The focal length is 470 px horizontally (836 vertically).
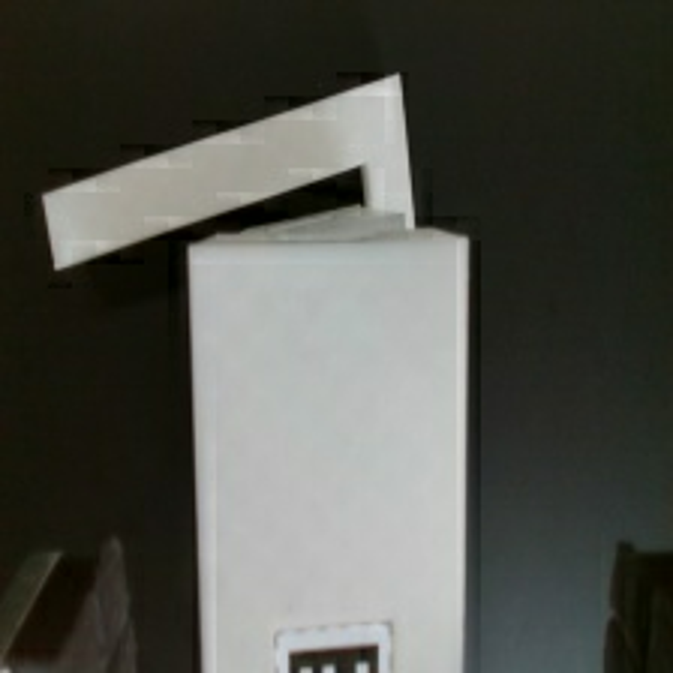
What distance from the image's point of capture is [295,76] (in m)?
0.25

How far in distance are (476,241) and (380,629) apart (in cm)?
18.4

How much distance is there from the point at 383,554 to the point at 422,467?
1.4 cm

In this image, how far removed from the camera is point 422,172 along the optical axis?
0.26 meters

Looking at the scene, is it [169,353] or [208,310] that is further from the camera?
[169,353]

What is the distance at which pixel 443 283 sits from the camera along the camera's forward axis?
0.10 m

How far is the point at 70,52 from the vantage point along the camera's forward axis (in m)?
0.24

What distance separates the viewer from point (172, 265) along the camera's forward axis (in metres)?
0.25

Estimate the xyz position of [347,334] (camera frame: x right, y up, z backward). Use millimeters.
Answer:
(1, 0, -98)

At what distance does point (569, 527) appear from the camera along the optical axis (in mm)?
279

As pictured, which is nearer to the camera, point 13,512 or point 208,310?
point 208,310

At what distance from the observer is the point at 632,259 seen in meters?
0.27

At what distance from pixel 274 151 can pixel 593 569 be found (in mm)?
228

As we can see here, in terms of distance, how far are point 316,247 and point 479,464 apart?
0.666 feet

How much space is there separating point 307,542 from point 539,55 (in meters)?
0.22

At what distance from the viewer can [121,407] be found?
0.846 ft

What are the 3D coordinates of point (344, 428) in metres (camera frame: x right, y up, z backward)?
(0.001, -0.012, -0.100)

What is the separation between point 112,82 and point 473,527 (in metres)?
0.24

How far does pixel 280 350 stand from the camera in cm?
9.7

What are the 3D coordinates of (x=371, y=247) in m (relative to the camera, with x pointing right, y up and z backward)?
(0.006, 0.010, -0.098)
